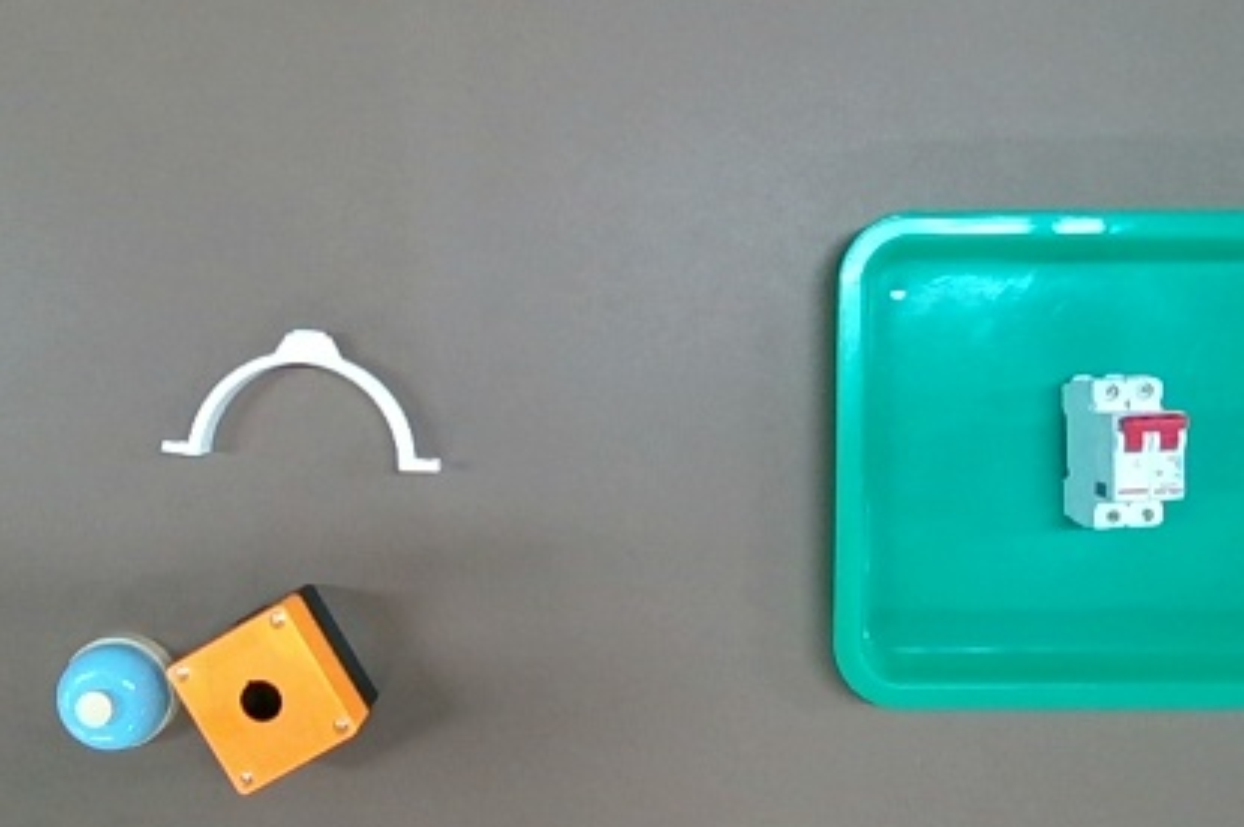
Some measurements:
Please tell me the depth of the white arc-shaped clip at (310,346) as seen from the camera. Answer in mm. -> 628
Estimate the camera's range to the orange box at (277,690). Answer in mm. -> 594
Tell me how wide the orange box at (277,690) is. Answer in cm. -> 8.5
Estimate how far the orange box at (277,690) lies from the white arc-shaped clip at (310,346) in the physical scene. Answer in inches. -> 7.2
